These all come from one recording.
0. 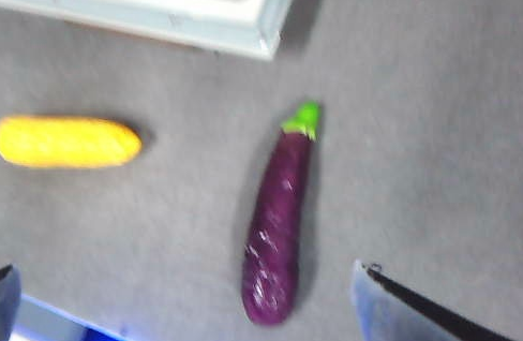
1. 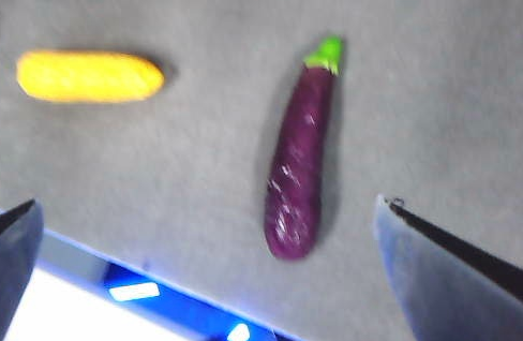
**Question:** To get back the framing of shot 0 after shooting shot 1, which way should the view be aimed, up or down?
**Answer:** Up

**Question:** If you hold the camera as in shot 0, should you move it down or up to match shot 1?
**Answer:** Down

